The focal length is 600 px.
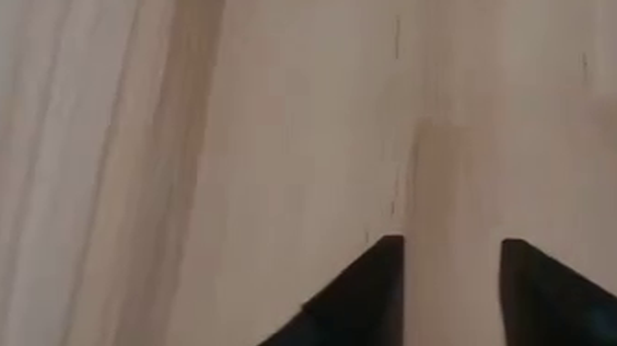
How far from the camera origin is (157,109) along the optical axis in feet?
1.097

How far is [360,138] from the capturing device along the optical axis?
1.013 ft

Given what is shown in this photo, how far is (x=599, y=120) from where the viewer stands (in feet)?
0.942

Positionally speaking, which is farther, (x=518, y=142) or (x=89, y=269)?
(x=89, y=269)

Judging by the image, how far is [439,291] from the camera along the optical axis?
0.282m

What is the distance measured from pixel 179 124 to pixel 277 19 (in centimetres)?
7.8

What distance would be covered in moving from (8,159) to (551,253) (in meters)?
0.286

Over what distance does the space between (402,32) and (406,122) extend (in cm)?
5.2

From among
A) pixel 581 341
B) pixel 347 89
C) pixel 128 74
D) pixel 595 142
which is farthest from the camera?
pixel 128 74

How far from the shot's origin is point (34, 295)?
32.1 centimetres

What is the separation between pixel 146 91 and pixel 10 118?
0.075 meters

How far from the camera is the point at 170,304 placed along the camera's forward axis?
306 mm

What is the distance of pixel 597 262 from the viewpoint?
10.66 inches

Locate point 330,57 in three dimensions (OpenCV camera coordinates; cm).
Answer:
(1.3, -6.2, 32.3)

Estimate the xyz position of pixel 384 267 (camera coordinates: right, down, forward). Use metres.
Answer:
(0.012, 0.014, 0.091)

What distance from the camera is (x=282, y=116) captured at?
1.050 ft

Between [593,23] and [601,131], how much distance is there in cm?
6.2

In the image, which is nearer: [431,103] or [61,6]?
[431,103]

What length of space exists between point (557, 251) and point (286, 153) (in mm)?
145

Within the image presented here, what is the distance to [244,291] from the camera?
301 millimetres

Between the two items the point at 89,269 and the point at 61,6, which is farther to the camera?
the point at 61,6

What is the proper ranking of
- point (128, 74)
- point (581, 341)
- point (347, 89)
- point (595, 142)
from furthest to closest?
point (128, 74) > point (347, 89) > point (595, 142) > point (581, 341)

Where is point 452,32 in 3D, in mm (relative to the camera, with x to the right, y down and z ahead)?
(78, -76, 314)
